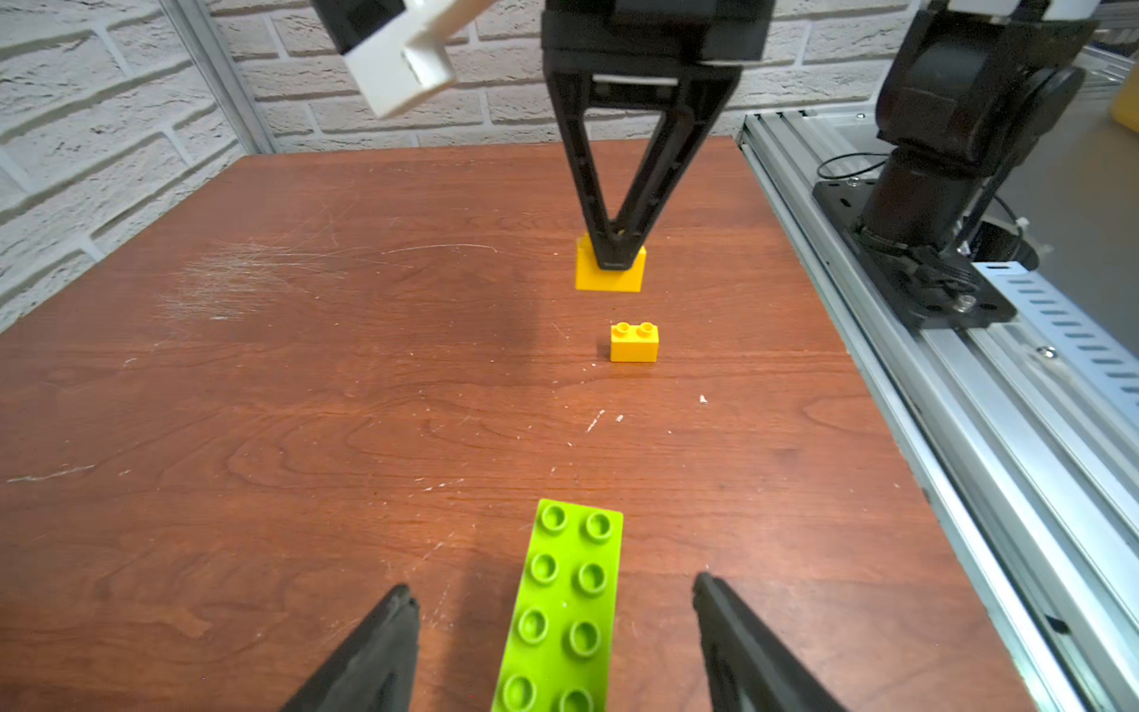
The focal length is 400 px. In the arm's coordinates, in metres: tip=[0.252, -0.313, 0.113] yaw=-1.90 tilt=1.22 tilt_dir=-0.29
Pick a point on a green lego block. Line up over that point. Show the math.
Green lego block: pixel (559, 644)
Spot straight below the gripper: (572, 624)
Offset right in the image ≈ -0.004 m
Offset up in the image ≈ -0.004 m
Image right, in the arm's axes = (cos(yaw), sin(yaw)) = (cos(-1.90), sin(-1.90)) = (-0.323, -0.946)
Image up, in the arm's axes = (-sin(yaw), cos(yaw)) = (0.946, -0.323)
Move = offset right × image right + offset up × image up = -0.004 × (-0.323, -0.946) + (-0.004) × (0.946, -0.323) = (-0.002, 0.005) m
Target = tip + move = (0.252, -0.313) + (-0.002, 0.005) = (0.250, -0.308) m
Length of the move = √((-0.002)² + 0.005²) = 0.005 m
Lined up before the move (within 0.02 m)? 0.005 < 0.02, so yes
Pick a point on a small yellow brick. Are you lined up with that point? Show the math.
Small yellow brick: pixel (635, 342)
Spot straight below the gripper: (572, 624)
Offset right in the image ≈ 0.040 m
Offset up in the image ≈ 0.163 m
Image right, in the arm's axes = (cos(yaw), sin(yaw)) = (cos(-1.90), sin(-1.90)) = (-0.323, -0.946)
Image up, in the arm's axes = (-sin(yaw), cos(yaw)) = (0.946, -0.323)
Move = offset right × image right + offset up × image up = 0.040 × (-0.323, -0.946) + 0.163 × (0.946, -0.323) = (0.141, -0.090) m
Target = tip + move = (0.252, -0.313) + (0.141, -0.090) = (0.393, -0.403) m
Length of the move = √(0.141² + (-0.090)²) = 0.167 m
Lined up (within 0.02 m)? 0.167 ≥ 0.02, so no
